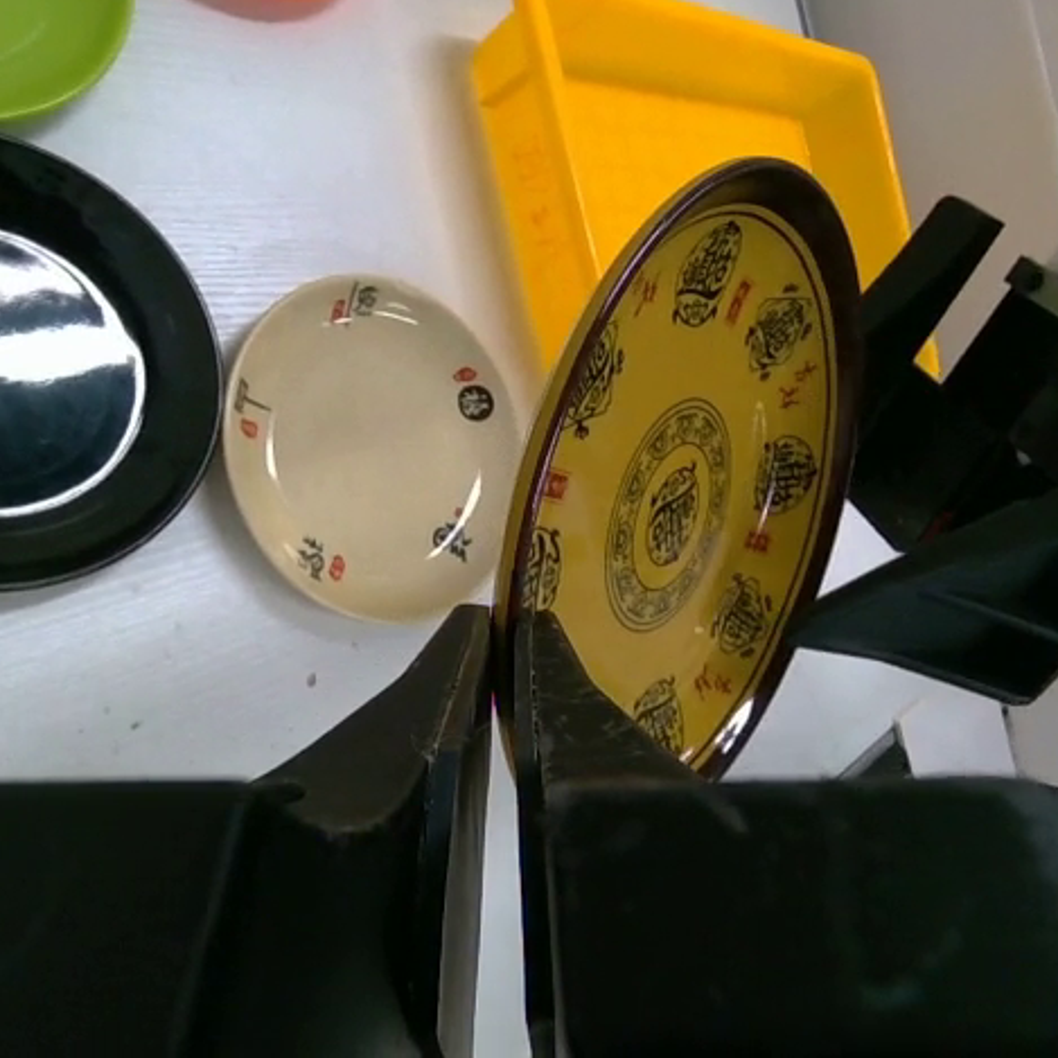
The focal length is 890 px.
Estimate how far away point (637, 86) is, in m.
0.541
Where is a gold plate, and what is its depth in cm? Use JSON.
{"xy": [680, 488], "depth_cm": 19.7}
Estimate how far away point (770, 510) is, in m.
0.228
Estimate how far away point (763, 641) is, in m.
0.231
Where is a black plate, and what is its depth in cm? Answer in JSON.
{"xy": [19, 364], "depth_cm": 29.6}
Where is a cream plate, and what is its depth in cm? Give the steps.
Pixel: (368, 438)
Edge pixels: (346, 613), (393, 280)
Size in the image = √((393 − 346)² + (613 − 280)²) = 336 px
True size ≈ 14.8 cm
Distance from the camera = focal length × true size ÷ size in the image = 890 × 14.8 ÷ 336 = 39.2 cm
